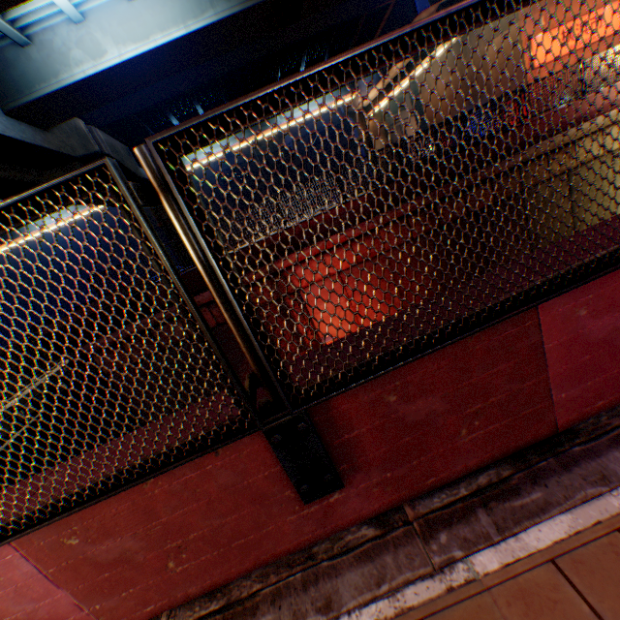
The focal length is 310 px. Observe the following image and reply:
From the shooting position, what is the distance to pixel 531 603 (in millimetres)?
1356

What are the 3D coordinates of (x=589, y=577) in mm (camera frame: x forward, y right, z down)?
(1355, 1222, 1171)

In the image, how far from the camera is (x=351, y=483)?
1.82m

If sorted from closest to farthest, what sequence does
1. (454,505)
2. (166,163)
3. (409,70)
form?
(166,163), (454,505), (409,70)

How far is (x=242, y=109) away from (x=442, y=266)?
43.5 feet

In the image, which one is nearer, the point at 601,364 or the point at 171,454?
the point at 171,454

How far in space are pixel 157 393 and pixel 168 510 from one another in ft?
2.79

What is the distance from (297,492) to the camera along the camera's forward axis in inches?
70.1

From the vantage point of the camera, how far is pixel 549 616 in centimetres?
130

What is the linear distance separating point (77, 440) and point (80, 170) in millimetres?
15961

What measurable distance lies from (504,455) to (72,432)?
15937 mm

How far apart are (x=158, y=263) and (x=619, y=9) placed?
102 ft

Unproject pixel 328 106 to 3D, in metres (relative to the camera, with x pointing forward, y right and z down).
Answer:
(26.38, 1.61, -17.35)

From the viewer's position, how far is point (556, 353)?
5.76 feet

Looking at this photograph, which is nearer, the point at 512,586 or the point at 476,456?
the point at 512,586

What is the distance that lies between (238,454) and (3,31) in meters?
13.6

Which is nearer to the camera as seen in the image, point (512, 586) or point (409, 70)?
point (512, 586)

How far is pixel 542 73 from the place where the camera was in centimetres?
1897

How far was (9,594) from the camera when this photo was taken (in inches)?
66.9

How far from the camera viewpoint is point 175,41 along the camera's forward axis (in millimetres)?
9961

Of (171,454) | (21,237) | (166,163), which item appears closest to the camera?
(166,163)

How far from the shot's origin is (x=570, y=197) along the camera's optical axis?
506 inches

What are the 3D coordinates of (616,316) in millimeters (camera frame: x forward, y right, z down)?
(1739, 1720, 35)
